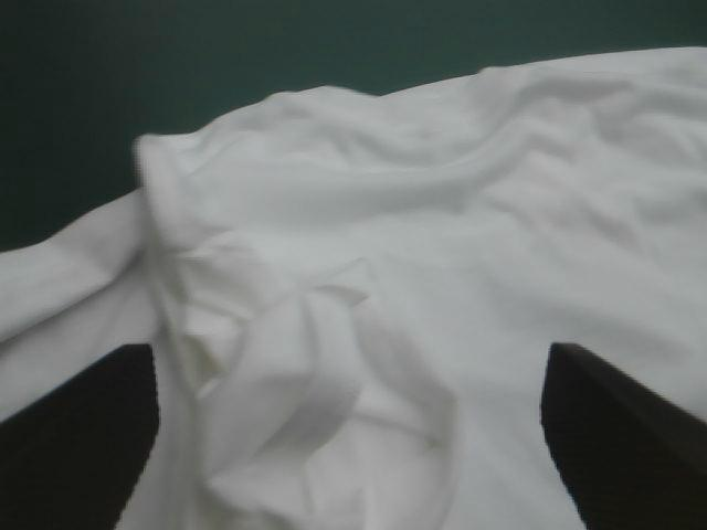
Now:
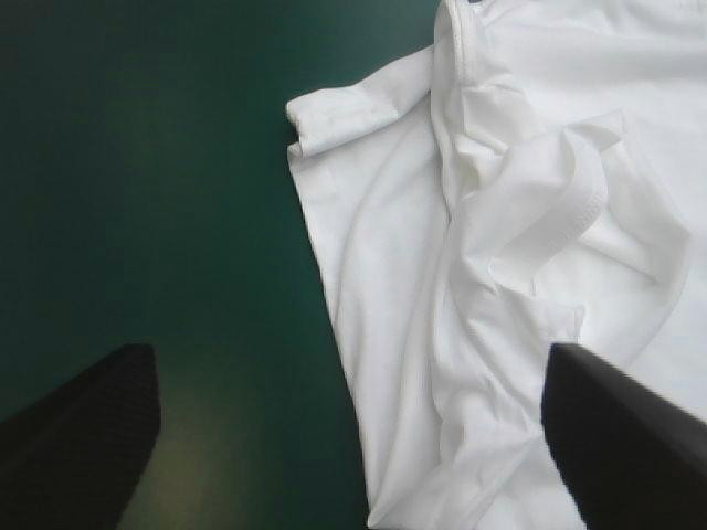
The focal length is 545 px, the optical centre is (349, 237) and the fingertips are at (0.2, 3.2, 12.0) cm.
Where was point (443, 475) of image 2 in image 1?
out of view
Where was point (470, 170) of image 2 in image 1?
[203, 355]
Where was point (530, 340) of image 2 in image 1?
out of view
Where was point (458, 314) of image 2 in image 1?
out of view
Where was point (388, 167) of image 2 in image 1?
[105, 346]
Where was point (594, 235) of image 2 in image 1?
[364, 403]
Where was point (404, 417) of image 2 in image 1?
out of view
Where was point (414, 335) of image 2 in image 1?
out of view
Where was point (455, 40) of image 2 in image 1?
[159, 196]
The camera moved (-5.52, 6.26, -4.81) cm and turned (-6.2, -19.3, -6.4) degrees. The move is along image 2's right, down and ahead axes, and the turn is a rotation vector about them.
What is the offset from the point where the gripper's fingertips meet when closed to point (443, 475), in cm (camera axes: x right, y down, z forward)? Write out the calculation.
In image 1: out of view, so can't triangulate
Depth ~ 25.6 cm
Right of the camera = (x - centre x) * depth / focal length = (443 - 349) * 25.6 / 545 = 4.4 cm
Down from the camera = (y - centre y) * depth / focal length = (475 - 237) * 25.6 / 545 = 11.2 cm
From the fingertips = (right, down, depth) - fingertips = (4.4, 11.2, 25.6) - (0.2, 3.2, 12.0) = (4.2, 8.0, 13.6) cm
Between the fingers? no
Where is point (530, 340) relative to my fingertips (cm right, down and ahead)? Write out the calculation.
In image 1: out of view, so can't triangulate
Depth ~ 27.6 cm
Right of the camera = (x - centre x) * depth / focal length = (530 - 349) * 27.6 / 545 = 9.2 cm
Down from the camera = (y - centre y) * depth / focal length = (340 - 237) * 27.6 / 545 = 5.2 cm
From the fingertips = (right, down, depth) - fingertips = (9.2, 5.2, 27.6) - (0.2, 3.2, 12.0) = (9.0, 2.0, 15.6) cm
Between the fingers? no
